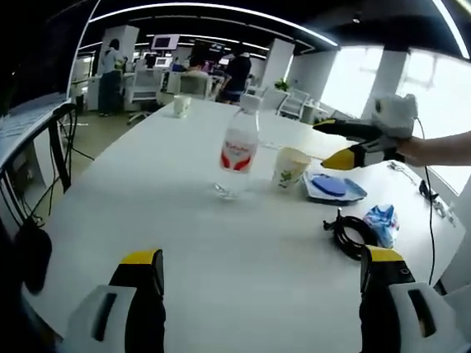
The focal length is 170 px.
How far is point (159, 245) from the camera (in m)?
0.19
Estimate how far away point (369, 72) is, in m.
2.56
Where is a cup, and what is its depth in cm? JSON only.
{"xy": [292, 162], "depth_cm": 33.0}
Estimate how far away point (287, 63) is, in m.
4.81
